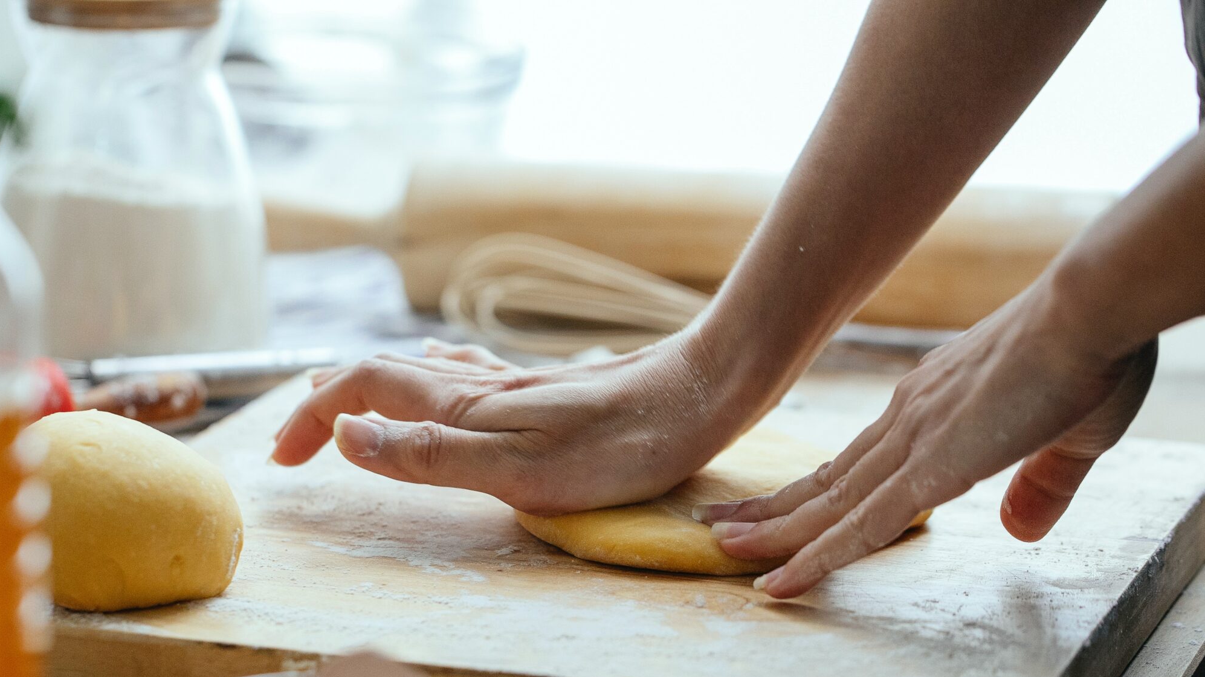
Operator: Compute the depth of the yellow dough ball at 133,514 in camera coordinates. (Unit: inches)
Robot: 25.2 in
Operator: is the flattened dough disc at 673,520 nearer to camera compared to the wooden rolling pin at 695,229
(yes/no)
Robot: yes
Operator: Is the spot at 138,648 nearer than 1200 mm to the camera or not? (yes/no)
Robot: yes
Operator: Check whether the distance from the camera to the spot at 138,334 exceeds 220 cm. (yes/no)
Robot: no
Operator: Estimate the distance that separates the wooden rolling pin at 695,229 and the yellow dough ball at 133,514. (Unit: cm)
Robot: 50.3 cm
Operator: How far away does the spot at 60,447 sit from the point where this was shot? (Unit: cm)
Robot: 64.9 cm
